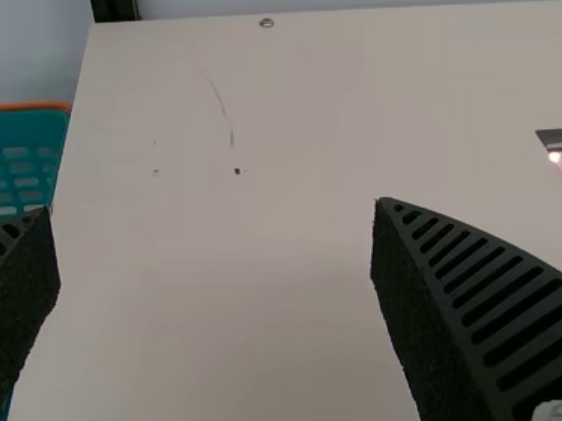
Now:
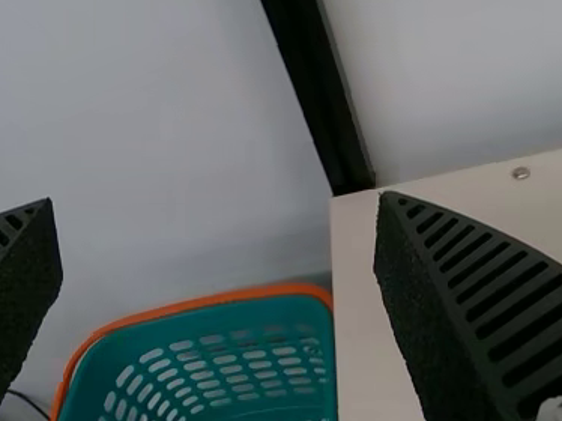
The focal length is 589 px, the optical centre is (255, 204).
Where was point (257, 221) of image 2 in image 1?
[20, 54]
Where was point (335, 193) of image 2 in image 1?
[97, 19]
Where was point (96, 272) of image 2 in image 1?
out of view
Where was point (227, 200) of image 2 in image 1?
out of view
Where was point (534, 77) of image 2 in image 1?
out of view
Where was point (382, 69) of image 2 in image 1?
out of view
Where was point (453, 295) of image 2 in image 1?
on the gripper
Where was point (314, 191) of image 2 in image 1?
[83, 29]
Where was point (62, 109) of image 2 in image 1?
out of view
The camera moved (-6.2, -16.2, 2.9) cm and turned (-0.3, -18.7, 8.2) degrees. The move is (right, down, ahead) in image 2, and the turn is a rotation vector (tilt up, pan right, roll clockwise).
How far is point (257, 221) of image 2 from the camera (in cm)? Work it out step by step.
In image 1: (20, 54)
Lens distortion: small
Without the rotation = (20, 54) rotated by (0.3, 18.7, -8.2) degrees = (206, 81)
Disparity in y = 81 − 221 = -140 px
Pixels from centre = 81 − 204 = -123 px
Depth = (focal length × move down − pixels from centre × move ahead) / disparity = (589 × (-16.2) − (-123) × 2.9) / (-140) = (-9541.8 − (-356.7)) / (-140) = -9185.1 / (-140) = 65.6 cm
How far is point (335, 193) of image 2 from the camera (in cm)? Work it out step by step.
In image 1: (97, 19)
Lens distortion: small
Without the rotation = (97, 19) rotated by (0.3, 18.7, -8.2) degrees = (268, 33)
Disparity in y = 33 − 193 = -160 px
Pixels from centre = 33 − 204 = -171 px
Depth = (focal length × move down − pixels from centre × move ahead) / disparity = (589 × (-16.2) − (-171) × 2.9) / (-160) = (-9541.8 − (-495.9)) / (-160) = -9045.9 / (-160) = 56.5 cm
